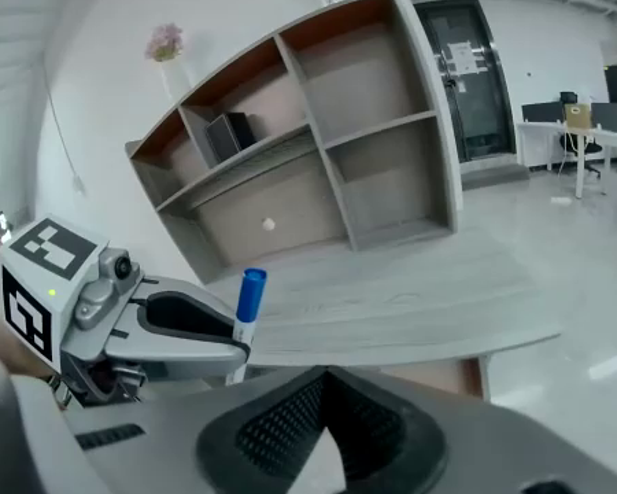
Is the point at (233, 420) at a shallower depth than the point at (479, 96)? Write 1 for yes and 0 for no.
1
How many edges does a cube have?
A cube has 12 edges.
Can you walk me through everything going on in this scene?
A gripper with black-and-white square markers on it is on the left, by a blue-capped marker pen, while another gripper's jaws fill the bottom of the view. Behind them is a pale wooden desk with a shelf unit that holds a dark box, and a vase of pink flowers sits on top. On the right, a dark door and some office desks stand in a bright room with a shiny floor.
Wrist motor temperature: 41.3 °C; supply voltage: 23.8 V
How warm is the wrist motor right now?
The wrist motor is at 41.3 °C.
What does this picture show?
It shows a tilted, wide-angle view of grippers and a blue-capped pen in front of a wooden desk with shelves in a bright office.
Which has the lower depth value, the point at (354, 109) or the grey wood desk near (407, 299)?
The grey wood desk near (407, 299).
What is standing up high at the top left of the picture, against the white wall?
It's a white vase holding pink flowers.
